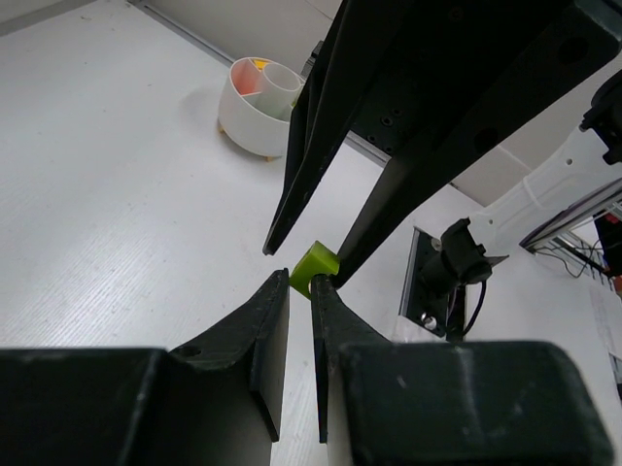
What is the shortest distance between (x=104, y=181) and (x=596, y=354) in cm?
94.7

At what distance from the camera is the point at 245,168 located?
60.5cm

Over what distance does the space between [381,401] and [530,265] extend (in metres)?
0.936

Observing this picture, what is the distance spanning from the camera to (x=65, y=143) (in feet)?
1.590

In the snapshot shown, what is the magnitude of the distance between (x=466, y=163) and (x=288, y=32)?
720 mm

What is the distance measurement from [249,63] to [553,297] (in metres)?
0.770

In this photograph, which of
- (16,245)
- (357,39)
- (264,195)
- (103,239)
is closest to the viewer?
(357,39)

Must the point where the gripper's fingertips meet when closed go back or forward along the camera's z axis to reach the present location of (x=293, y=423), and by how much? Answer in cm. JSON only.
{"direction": "forward", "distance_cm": 28.0}

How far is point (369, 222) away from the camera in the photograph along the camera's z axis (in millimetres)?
144

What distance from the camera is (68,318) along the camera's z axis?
38.2cm

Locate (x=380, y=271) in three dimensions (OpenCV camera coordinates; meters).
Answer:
(0.109, 0.054, 0.620)

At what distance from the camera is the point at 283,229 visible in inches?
5.73

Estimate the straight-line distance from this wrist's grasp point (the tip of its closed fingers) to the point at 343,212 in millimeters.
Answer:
516

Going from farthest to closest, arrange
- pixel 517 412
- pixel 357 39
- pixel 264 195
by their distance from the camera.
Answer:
pixel 264 195 → pixel 357 39 → pixel 517 412

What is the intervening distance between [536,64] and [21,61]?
65.1 centimetres

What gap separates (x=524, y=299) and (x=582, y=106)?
1.236 feet

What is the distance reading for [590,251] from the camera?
0.996 m

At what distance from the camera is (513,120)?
0.123 meters

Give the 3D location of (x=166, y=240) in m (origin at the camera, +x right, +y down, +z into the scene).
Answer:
(-0.185, 0.002, 0.477)

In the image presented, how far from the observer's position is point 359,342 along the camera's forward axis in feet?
0.262

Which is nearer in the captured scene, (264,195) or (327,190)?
(264,195)

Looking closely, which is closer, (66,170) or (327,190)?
(66,170)

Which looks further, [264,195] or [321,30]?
[321,30]

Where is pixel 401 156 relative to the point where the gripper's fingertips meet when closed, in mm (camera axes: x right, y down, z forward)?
(41, -49, 4)

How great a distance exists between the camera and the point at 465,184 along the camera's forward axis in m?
0.855

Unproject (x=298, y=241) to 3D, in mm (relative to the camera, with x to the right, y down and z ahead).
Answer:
(-23, 4, 576)

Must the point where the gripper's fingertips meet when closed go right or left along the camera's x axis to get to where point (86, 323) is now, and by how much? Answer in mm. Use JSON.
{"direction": "left", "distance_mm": 228}
